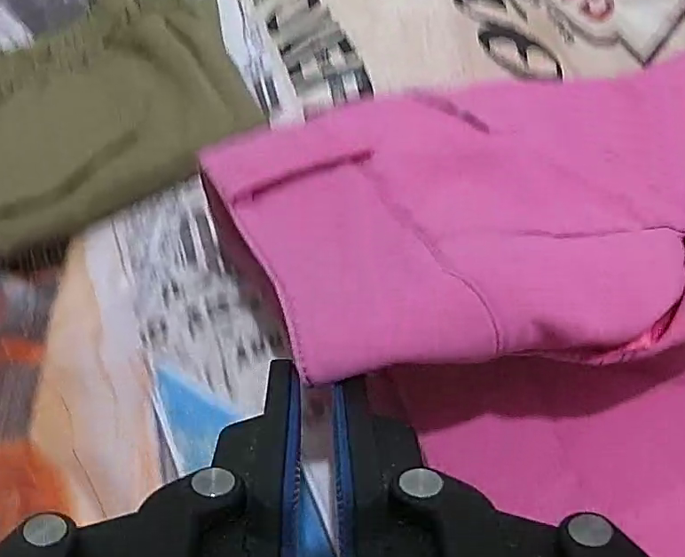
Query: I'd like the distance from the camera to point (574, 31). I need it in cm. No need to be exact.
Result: 36 cm
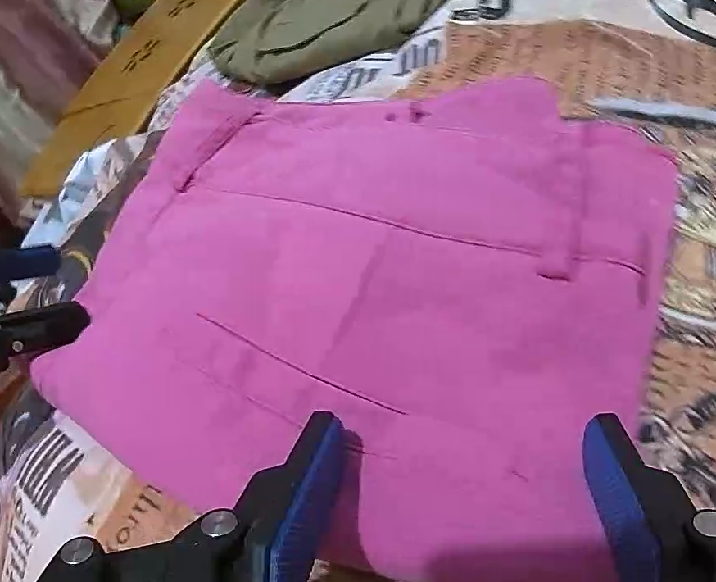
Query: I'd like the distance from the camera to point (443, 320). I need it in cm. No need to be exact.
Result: 13 cm
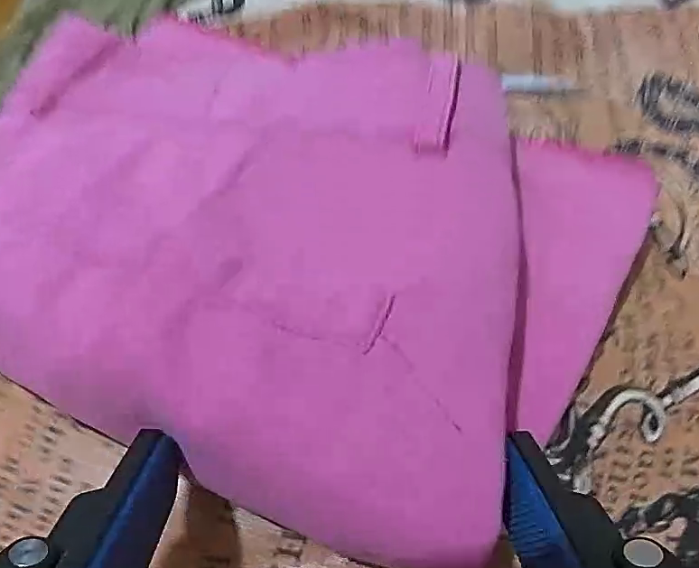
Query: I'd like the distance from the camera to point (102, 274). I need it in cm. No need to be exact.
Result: 14 cm
